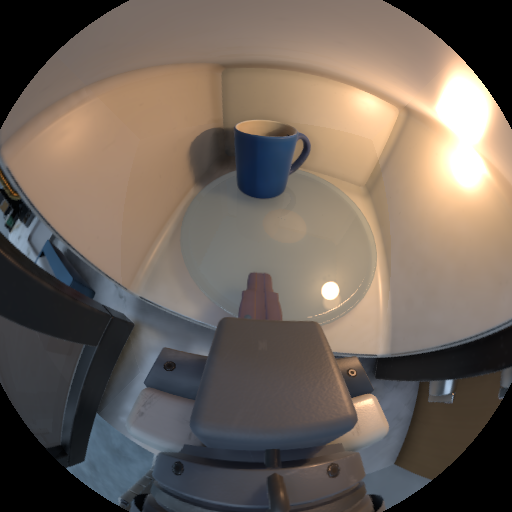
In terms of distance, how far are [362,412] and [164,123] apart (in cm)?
25.9

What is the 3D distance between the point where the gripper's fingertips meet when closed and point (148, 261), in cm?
13.7

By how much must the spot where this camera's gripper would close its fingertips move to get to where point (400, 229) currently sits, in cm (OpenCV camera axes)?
(18.7, -5.9, 0.2)

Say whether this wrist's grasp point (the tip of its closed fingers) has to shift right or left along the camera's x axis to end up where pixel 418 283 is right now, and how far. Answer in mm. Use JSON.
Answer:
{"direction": "right", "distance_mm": 167}

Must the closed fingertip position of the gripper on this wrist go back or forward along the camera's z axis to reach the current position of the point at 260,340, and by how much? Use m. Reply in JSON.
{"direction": "back", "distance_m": 0.127}

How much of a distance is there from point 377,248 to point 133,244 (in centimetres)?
32.1

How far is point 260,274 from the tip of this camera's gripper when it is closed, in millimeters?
10

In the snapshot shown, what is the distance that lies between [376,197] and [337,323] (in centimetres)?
22.9

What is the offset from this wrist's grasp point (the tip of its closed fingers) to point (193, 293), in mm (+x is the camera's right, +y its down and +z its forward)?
(-70, 16, 7)

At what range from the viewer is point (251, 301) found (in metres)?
0.11

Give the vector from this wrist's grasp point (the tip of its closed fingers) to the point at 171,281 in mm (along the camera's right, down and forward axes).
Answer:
(-100, 5, 12)

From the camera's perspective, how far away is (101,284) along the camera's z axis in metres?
0.21

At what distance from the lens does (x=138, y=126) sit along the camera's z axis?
10.2cm

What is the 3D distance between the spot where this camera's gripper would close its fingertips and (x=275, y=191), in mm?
128

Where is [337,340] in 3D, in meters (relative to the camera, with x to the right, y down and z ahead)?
(0.086, 0.090, 0.153)

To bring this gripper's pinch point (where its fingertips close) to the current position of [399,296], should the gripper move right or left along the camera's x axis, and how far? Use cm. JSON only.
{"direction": "right", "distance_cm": 16.5}

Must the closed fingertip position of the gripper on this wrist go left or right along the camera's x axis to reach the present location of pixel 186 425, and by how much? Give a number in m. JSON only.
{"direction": "left", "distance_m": 0.022}

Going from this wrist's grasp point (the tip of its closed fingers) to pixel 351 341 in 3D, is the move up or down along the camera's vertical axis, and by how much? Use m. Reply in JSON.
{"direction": "down", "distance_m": 0.069}

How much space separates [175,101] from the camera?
0.417 feet

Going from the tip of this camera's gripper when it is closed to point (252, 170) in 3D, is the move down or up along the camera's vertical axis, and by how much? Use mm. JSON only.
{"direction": "up", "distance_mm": 128}
